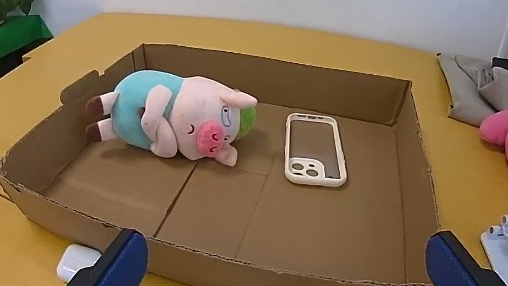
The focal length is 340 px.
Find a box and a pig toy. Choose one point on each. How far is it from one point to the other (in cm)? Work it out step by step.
Box: at (241, 231), depth ~ 34.5 cm
Pig toy: at (161, 113), depth ~ 37.8 cm
Difference in the image plane ~ 16.0 cm
Depth difference = 37.8 - 34.5 = 3.3 cm
Distance = sqrt(difference in the image plane**2 + depth difference**2) = sqrt(16.0**2 + 3.3**2) = 16.3 cm
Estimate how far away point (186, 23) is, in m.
0.912
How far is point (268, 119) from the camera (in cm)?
52.1
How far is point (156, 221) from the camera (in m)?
0.339
